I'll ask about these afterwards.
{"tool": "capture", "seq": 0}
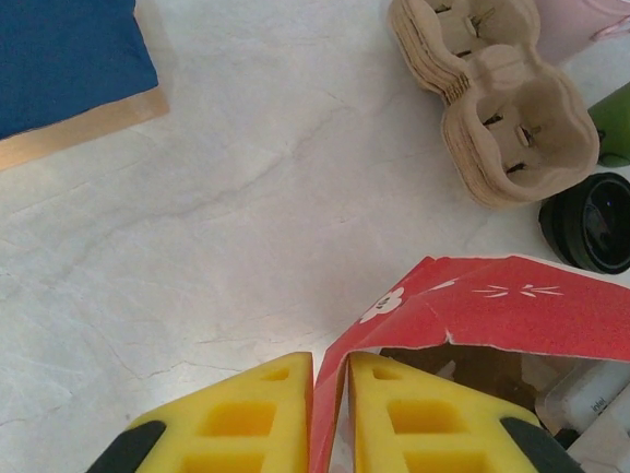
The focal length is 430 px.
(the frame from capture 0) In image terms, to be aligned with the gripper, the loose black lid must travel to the left.
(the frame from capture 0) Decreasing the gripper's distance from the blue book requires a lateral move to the left.
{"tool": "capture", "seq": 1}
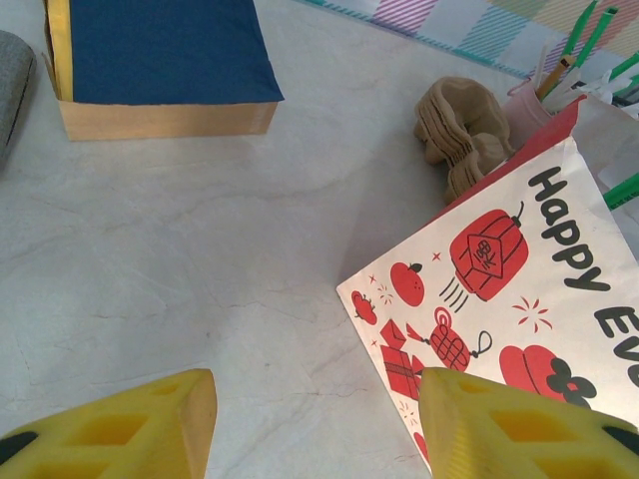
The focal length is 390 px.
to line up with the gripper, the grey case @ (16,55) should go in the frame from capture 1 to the right.
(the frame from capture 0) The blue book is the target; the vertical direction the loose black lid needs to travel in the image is up.
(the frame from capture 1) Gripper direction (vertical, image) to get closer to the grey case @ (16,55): up.
